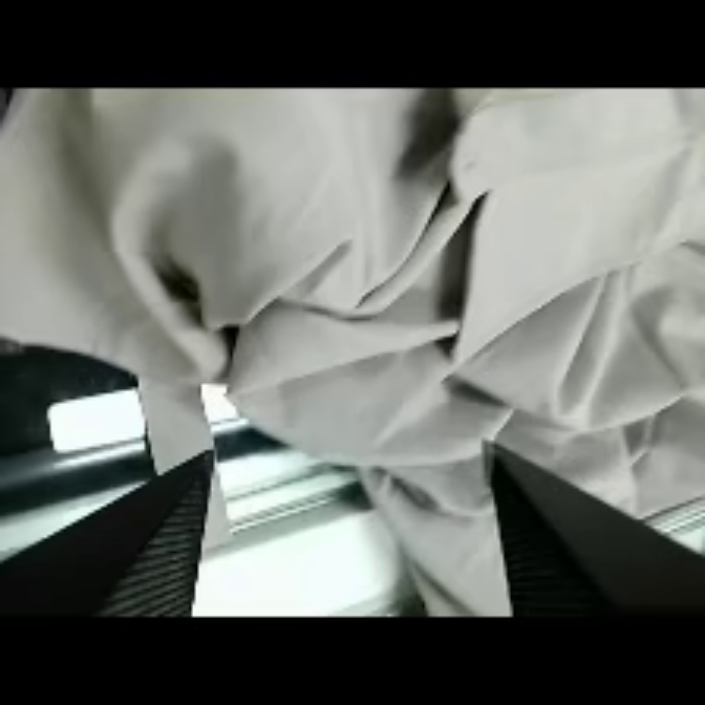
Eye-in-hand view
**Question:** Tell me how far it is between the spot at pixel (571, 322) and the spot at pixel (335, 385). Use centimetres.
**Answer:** 12.7 cm

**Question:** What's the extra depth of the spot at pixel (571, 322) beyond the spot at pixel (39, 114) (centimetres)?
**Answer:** 13.7 cm

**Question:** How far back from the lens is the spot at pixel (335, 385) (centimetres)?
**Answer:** 30.4 cm

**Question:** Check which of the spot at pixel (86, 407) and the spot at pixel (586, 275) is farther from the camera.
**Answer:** The spot at pixel (586, 275)

